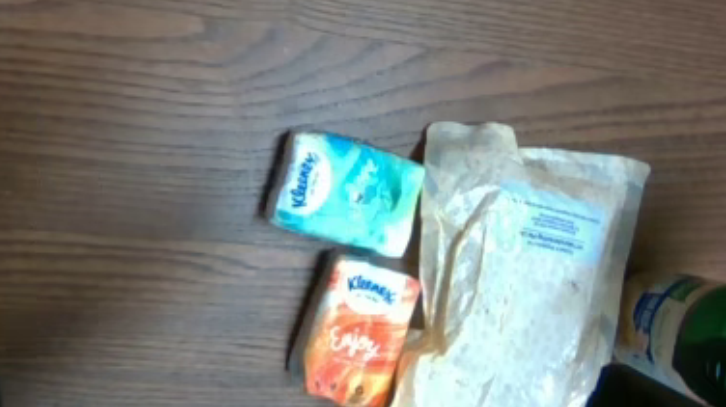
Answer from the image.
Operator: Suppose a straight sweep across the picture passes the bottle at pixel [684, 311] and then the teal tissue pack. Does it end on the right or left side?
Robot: left
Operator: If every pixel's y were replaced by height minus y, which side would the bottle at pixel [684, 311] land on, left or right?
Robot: right
